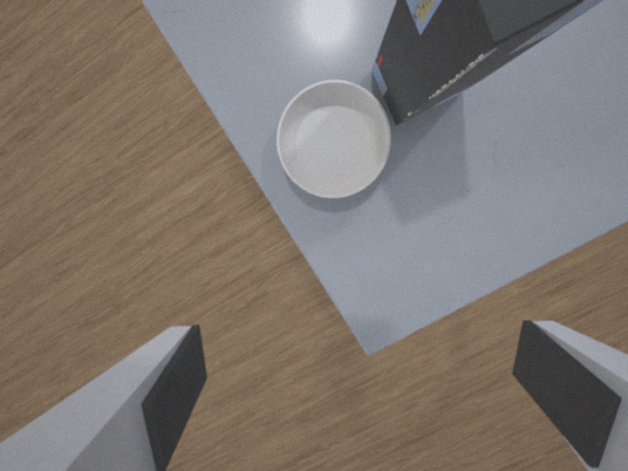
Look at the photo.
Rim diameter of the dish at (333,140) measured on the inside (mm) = 61 millimetres
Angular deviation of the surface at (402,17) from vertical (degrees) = 0 degrees
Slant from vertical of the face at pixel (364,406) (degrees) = 90 degrees
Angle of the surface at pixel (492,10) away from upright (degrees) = 90 degrees
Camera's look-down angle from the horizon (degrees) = 79 degrees
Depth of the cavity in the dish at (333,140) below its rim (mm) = 17 millimetres
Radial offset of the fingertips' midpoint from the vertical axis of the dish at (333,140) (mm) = 66 millimetres
